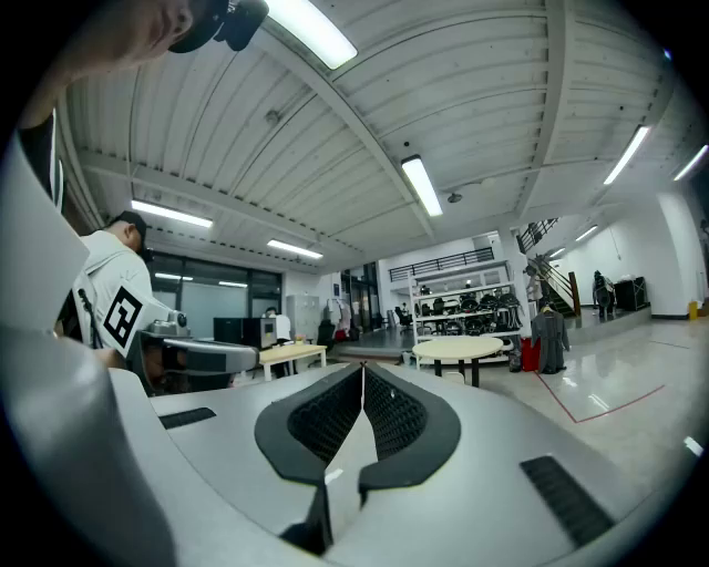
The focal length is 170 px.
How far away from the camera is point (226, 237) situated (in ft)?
9.503

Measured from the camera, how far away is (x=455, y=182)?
78.48 inches

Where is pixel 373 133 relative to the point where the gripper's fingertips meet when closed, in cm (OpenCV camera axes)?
(12.7, -146.5, 116.1)

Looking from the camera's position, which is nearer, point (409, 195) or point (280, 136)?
point (280, 136)

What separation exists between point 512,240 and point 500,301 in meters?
1.335

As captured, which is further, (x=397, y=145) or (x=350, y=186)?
(x=350, y=186)

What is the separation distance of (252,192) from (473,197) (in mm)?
3393

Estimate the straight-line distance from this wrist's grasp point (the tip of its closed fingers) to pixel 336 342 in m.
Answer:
5.727

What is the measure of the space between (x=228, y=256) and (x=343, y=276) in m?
4.127

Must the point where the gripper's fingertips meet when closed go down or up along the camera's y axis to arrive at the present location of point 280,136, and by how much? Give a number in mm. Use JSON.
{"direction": "up", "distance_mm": 1463}

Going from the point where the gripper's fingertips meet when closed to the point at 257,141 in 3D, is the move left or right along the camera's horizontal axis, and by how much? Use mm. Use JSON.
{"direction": "left", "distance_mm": 1021}

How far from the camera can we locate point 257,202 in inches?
81.84

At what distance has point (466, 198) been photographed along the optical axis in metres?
2.346

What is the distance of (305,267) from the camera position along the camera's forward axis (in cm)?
510.2

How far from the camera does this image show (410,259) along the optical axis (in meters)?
8.788

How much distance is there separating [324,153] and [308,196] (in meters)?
0.775

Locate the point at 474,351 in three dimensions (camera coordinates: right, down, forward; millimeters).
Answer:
(1009, 616, 1257)

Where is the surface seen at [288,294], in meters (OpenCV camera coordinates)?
(-2.063, 0.329, 4.516)

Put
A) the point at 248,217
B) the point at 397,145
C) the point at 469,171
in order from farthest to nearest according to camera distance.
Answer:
1. the point at 248,217
2. the point at 469,171
3. the point at 397,145

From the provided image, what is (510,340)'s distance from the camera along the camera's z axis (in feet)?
7.492

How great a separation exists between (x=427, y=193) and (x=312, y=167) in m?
1.377

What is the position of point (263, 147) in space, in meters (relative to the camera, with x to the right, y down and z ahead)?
(-1.004, -1.381, 1.287)

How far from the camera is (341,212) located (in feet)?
8.641

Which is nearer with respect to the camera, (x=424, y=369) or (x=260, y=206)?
(x=260, y=206)

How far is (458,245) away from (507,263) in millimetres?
5765

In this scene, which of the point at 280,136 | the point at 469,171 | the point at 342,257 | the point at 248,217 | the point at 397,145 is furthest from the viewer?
the point at 342,257

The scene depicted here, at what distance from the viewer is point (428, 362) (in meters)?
2.872
